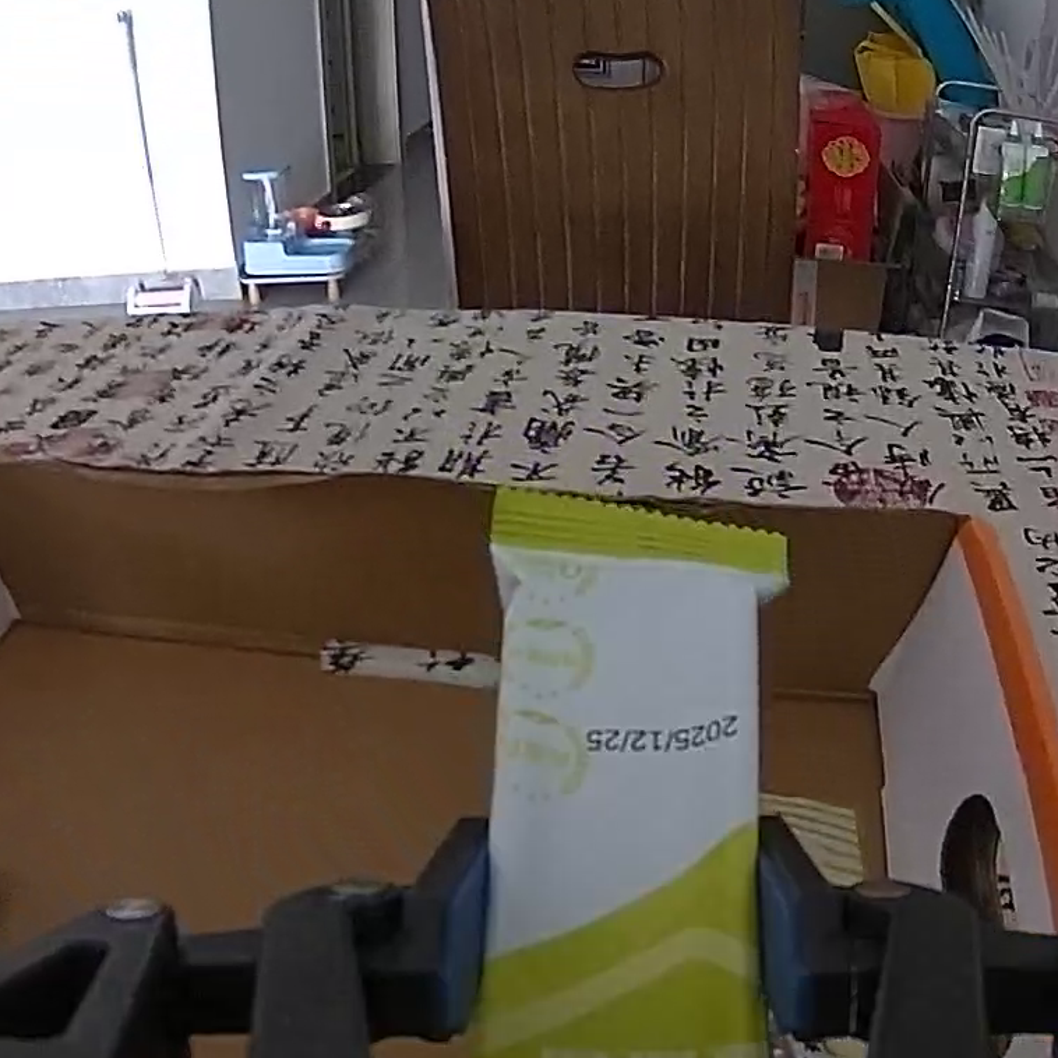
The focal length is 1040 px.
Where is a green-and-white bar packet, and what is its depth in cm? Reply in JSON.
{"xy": [631, 706], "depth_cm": 14.8}
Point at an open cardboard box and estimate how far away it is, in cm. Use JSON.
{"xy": [169, 706], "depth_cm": 30.7}
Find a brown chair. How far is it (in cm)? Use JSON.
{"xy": [620, 147], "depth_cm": 100.8}
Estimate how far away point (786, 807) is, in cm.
27.8
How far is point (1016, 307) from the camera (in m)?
1.91
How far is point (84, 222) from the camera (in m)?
2.51
